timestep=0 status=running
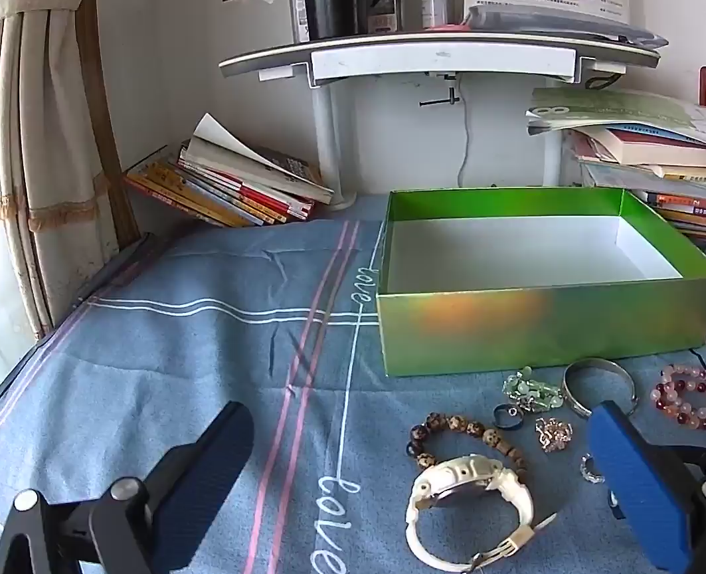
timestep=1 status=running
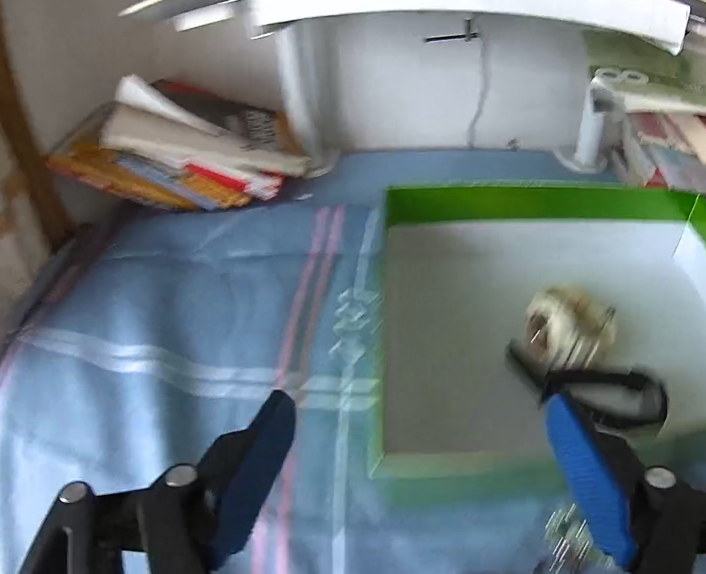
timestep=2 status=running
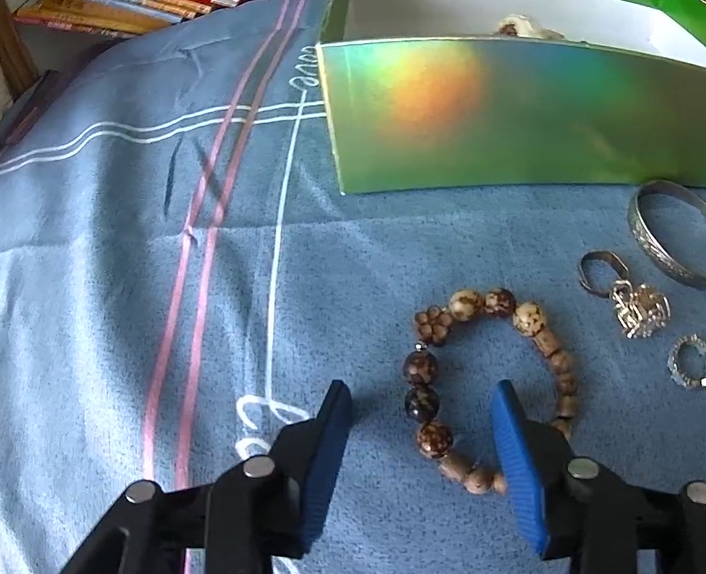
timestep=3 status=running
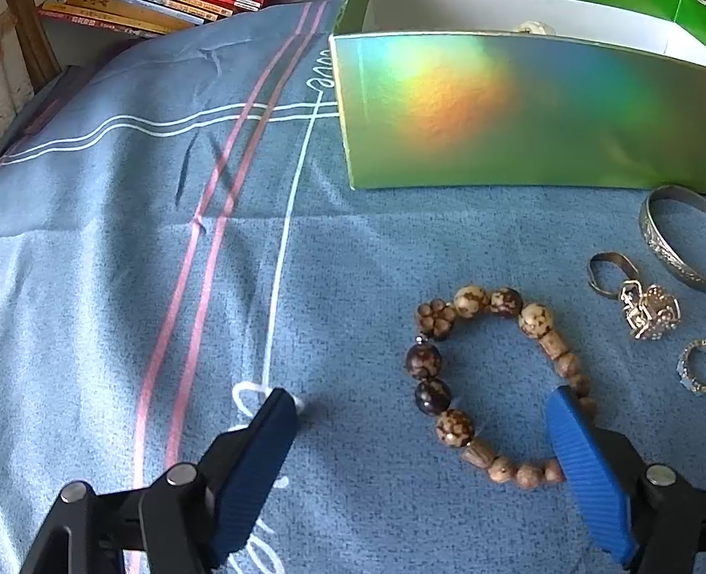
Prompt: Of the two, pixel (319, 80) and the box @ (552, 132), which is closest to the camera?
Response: The box @ (552, 132)

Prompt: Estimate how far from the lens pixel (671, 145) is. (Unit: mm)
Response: Around 131 millimeters

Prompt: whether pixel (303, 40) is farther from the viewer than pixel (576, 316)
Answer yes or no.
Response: Yes

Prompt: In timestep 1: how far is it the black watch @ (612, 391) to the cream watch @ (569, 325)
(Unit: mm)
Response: Around 57 millimeters

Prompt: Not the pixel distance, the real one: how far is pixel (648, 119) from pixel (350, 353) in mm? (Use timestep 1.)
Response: Around 339 millimeters

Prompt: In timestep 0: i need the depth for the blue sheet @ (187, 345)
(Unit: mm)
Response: Around 364 millimeters

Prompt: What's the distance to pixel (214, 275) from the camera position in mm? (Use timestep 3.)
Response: Around 163 millimeters

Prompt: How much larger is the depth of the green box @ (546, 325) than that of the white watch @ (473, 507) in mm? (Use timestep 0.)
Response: Around 58 millimeters

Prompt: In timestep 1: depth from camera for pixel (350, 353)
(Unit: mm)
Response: Around 278 millimeters

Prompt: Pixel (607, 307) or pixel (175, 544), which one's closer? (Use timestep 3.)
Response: Pixel (175, 544)

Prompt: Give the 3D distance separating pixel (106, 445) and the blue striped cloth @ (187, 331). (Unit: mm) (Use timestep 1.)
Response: Around 114 millimeters

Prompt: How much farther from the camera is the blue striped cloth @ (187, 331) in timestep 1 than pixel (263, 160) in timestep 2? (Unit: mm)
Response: 110 millimeters

